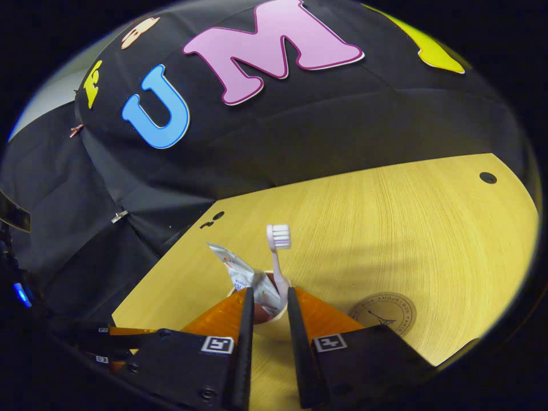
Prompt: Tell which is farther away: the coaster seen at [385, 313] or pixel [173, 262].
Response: Pixel [173, 262].

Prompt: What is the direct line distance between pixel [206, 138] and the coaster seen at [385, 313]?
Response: 62.7 centimeters.

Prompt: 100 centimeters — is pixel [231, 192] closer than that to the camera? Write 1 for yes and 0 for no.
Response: 1

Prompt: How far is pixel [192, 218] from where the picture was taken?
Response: 82.0 centimeters.

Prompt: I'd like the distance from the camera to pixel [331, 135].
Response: 41.8 centimeters.

